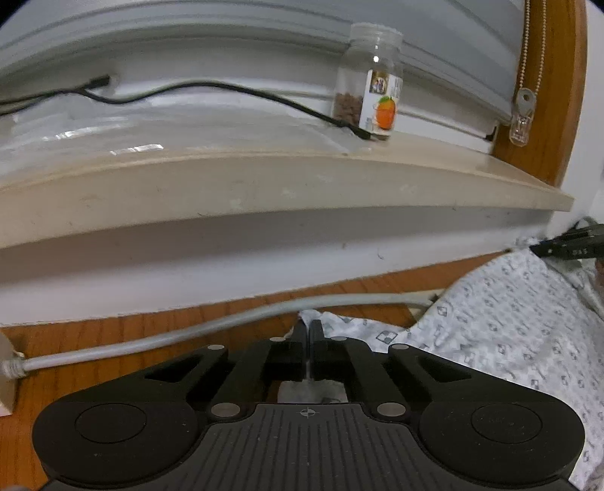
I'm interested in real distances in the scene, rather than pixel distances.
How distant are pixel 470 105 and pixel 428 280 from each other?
0.241 m

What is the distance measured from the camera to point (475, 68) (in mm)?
233

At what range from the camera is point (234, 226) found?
0.167m

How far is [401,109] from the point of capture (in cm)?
26.3

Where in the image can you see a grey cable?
[188,332]

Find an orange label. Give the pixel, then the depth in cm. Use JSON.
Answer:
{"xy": [368, 87], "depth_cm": 16.4}

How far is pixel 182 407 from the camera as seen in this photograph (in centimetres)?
5.7

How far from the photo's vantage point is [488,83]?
0.826 ft

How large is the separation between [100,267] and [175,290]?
5.4 cm

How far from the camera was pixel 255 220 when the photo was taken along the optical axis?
170mm

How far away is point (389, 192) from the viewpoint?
144mm

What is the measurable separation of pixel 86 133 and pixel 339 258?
19.7cm

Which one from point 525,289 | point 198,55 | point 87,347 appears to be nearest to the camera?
point 87,347

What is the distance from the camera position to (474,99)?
260 mm

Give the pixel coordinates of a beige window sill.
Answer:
(263,188)

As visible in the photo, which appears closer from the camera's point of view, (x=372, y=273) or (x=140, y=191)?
(x=140, y=191)

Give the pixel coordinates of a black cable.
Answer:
(228, 86)

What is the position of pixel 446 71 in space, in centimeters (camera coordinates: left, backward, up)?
(-14.6, -22.4, 19.9)

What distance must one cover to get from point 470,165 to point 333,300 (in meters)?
0.153

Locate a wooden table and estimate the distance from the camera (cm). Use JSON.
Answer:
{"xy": [114, 340], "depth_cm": 14.5}

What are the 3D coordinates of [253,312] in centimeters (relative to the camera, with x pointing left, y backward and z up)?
(3.5, -17.7, -3.3)
